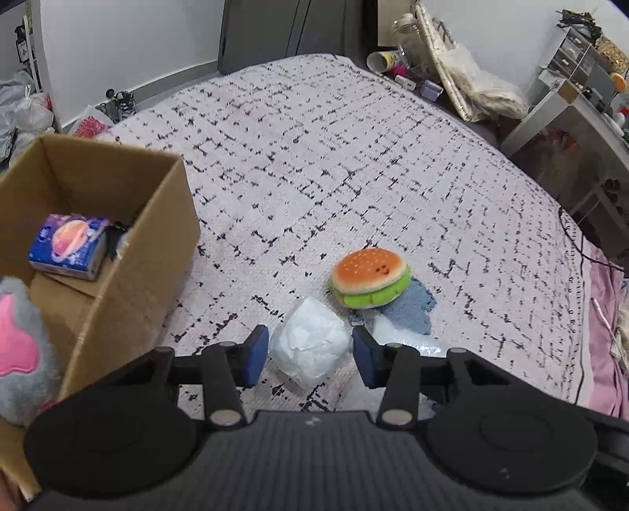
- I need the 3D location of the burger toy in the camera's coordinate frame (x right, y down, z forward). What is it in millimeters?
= 41, 11, 201
